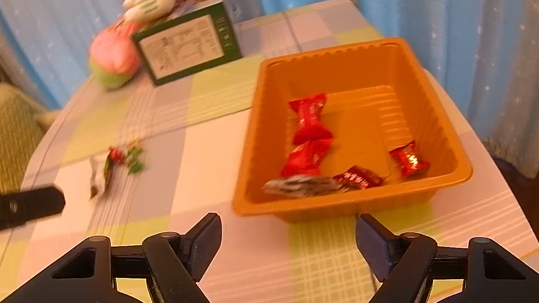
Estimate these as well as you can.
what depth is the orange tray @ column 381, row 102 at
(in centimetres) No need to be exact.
44
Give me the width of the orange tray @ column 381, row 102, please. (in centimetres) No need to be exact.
22
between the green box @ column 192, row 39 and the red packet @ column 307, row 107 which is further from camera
green box
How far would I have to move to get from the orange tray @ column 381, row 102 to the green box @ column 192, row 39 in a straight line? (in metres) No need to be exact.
0.38
